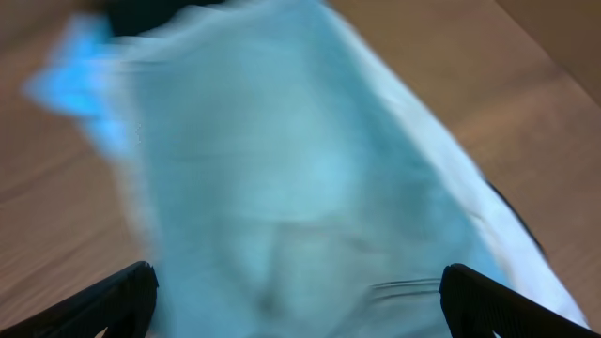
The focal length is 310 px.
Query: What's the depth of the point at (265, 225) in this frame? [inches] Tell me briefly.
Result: It's roughly 12.1 inches from the lens.
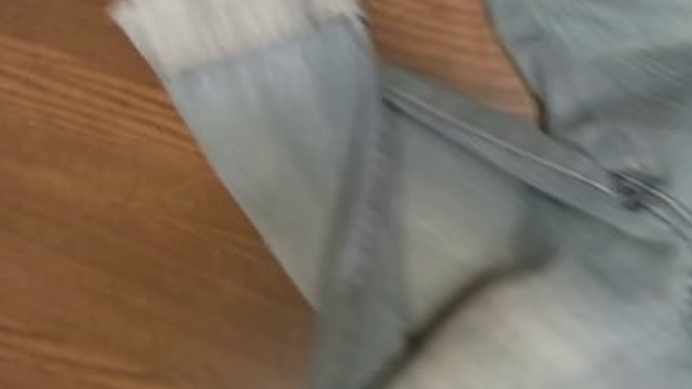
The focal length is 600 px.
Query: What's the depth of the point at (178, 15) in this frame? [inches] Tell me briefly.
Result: It's roughly 13.5 inches from the lens.
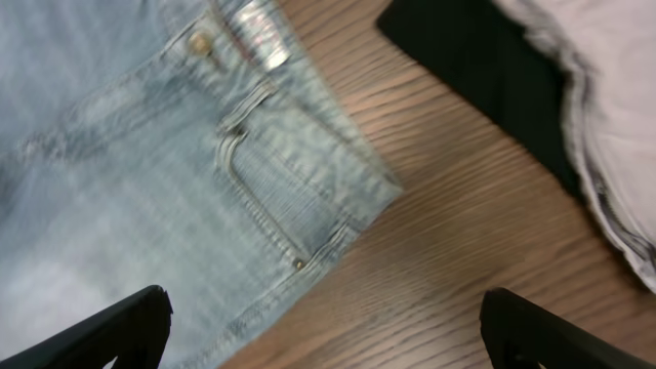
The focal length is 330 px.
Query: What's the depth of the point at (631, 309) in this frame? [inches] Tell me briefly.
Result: It's roughly 9.1 inches from the lens.
